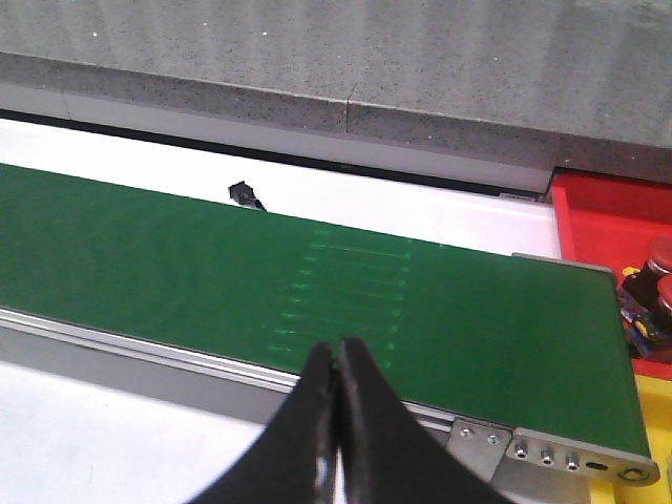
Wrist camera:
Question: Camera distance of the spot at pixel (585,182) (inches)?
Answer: ~21.2 in

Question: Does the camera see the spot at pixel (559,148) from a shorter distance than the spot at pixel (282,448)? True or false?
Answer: false

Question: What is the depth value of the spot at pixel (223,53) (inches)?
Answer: ~24.2 in

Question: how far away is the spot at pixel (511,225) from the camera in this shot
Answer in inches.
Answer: ~21.4 in

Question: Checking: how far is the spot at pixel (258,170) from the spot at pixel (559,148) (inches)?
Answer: ~12.7 in

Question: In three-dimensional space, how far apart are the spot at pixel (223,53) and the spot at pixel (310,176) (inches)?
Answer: ~7.1 in

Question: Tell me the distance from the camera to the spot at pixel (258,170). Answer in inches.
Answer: ~23.8 in

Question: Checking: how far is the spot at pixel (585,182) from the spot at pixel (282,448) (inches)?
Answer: ~21.4 in

